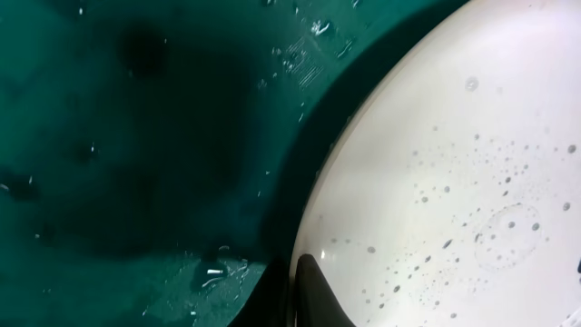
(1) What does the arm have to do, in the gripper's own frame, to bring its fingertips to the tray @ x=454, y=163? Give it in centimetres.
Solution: In the gripper frame, the offset from the fingertips to the tray @ x=454, y=163 is 5.6 cm right, 2.9 cm up and 1.8 cm forward.
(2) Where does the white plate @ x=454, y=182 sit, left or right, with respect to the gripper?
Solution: Right.
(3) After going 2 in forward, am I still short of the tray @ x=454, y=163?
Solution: no
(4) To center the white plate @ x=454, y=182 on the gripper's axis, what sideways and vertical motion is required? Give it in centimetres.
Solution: Move the gripper 5.7 cm right and 2.2 cm up.
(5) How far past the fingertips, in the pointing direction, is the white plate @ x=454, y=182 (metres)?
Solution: That'd be 0.018 m.
